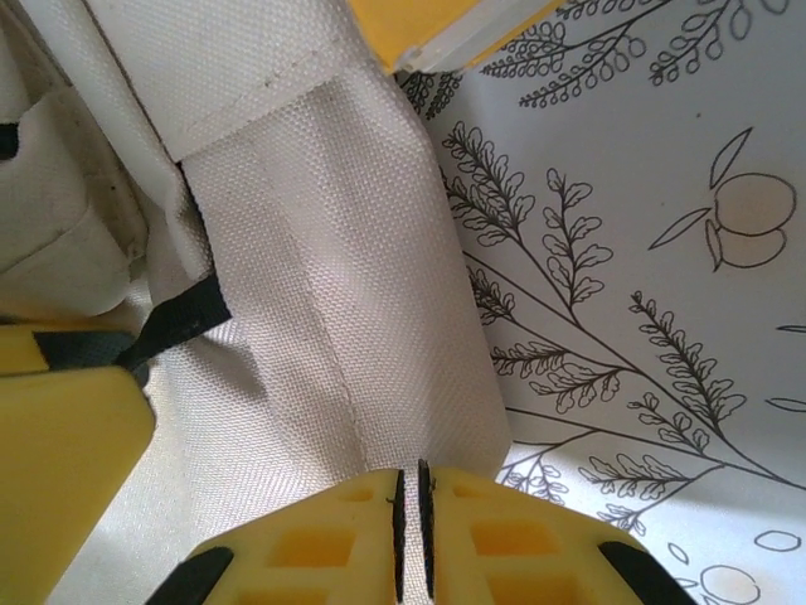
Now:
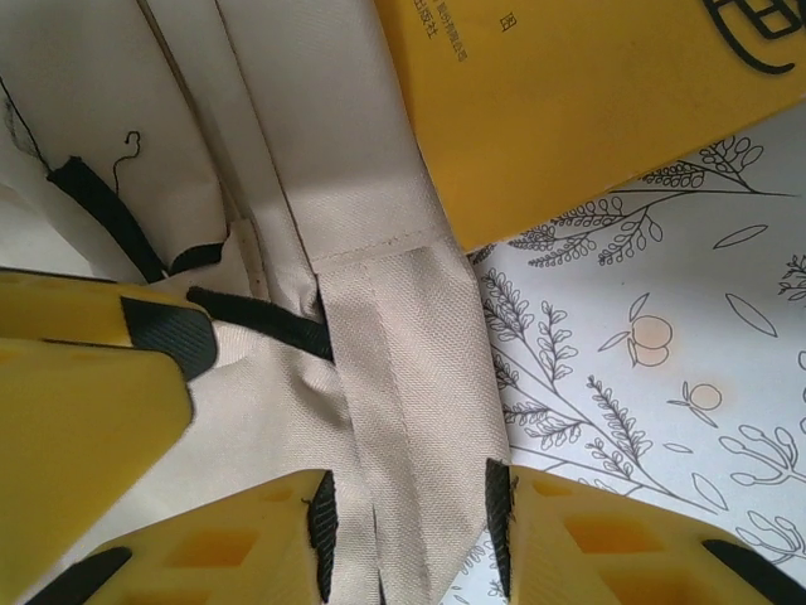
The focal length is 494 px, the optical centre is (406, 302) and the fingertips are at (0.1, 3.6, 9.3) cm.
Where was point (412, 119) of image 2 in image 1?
out of view
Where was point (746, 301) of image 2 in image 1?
out of view
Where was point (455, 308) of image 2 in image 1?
[396, 193]
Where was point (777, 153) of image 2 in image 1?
out of view
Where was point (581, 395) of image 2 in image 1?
[620, 325]
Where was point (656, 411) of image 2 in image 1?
[757, 345]
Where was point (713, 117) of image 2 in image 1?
out of view
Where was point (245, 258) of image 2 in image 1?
[79, 150]
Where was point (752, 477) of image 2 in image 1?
out of view
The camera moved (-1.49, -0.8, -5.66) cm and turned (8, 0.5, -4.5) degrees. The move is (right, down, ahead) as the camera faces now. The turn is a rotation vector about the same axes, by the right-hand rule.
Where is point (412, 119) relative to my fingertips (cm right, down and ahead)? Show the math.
Same point in image 1: out of view, so can't triangulate
Estimated depth ≈ 12.3 cm
Right of the camera = (x − centre x) × depth / focal length = (412 − 406) × 12.3 / 494 = 0.1 cm
Down from the camera = (y − centre y) × depth / focal length = (119 − 302) × 12.3 / 494 = -4.6 cm
Offset = (right, down, depth) − fingertips = (0.1, -4.6, 12.3) − (0.1, 3.6, 9.3) = (0.0, -8.2, 3.0) cm
Between the fingers? no
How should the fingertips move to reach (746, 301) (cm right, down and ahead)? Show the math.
Same point in image 1: out of view, so can't triangulate
Estimated depth ≈ 11.4 cm
Right of the camera ≈ 8.0 cm
Down from the camera ≈ 0.0 cm
Offset = (right, down, depth) − fingertips = (8.0, 0.0, 11.4) − (0.1, 3.6, 9.3) = (7.9, -3.6, 2.1) cm
Between the fingers? no
